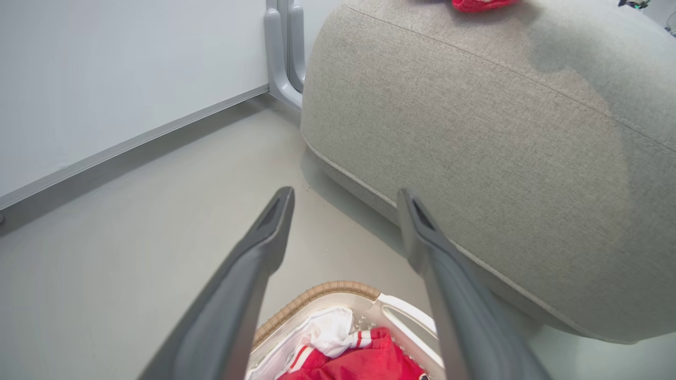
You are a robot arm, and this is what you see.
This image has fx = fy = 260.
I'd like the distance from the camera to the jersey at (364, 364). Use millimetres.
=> The jersey at (364, 364) sits about 251 millimetres away.
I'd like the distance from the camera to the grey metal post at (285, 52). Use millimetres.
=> The grey metal post at (285, 52) sits about 624 millimetres away.
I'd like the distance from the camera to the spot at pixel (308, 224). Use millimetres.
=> The spot at pixel (308, 224) sits about 502 millimetres away.
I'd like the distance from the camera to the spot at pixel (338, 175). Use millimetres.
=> The spot at pixel (338, 175) sits about 453 millimetres away.
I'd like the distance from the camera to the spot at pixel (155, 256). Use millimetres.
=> The spot at pixel (155, 256) sits about 415 millimetres away.
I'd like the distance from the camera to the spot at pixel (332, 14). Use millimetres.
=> The spot at pixel (332, 14) sits about 342 millimetres away.
